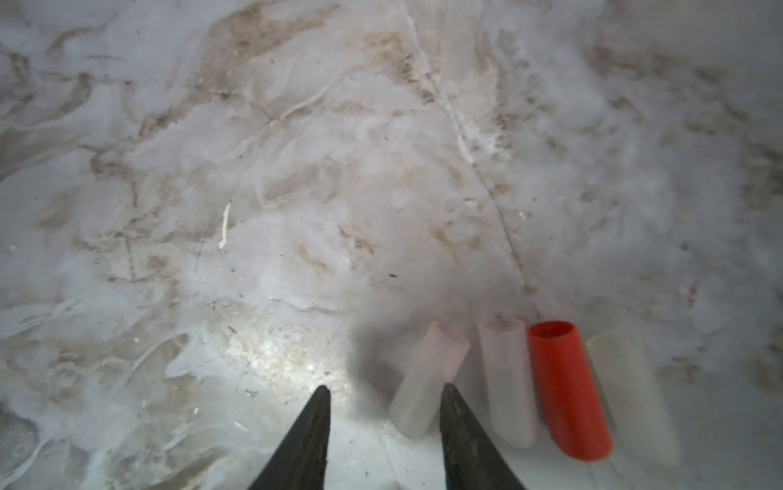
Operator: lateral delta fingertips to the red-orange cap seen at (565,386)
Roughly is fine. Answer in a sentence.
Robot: I need to move sideways to line up with the red-orange cap seen at (565,386), and the move is 2 in to the right.
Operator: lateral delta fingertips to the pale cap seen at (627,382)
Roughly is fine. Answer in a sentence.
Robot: I need to move sideways to line up with the pale cap seen at (627,382), and the move is 3 in to the right.
